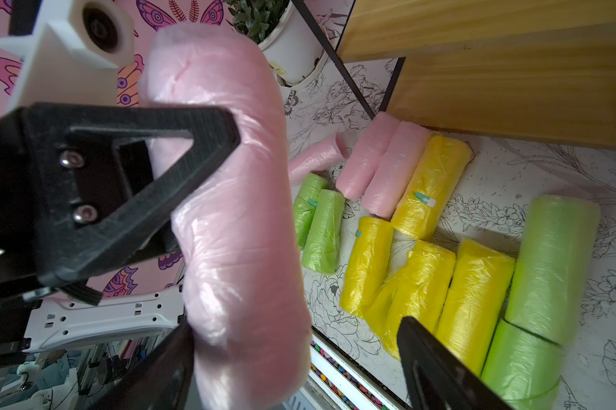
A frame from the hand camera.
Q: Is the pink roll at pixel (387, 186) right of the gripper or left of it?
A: right
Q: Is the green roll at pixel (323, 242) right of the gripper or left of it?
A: right
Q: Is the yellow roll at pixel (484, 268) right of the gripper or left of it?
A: right
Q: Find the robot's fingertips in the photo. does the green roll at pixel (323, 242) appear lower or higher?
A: higher
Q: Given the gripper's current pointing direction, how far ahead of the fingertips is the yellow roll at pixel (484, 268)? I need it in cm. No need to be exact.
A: approximately 14 centimeters
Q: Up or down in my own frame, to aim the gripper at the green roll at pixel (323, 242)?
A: down
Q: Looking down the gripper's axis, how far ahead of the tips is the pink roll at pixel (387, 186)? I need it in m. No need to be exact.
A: approximately 0.26 meters
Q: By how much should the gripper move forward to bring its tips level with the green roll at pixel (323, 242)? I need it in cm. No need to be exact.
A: approximately 26 centimeters
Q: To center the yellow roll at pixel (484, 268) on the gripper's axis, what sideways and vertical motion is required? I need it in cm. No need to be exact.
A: 21 centimeters right / 9 centimeters down
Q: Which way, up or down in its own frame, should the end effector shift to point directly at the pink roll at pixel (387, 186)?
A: down
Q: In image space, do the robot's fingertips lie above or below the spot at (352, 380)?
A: above
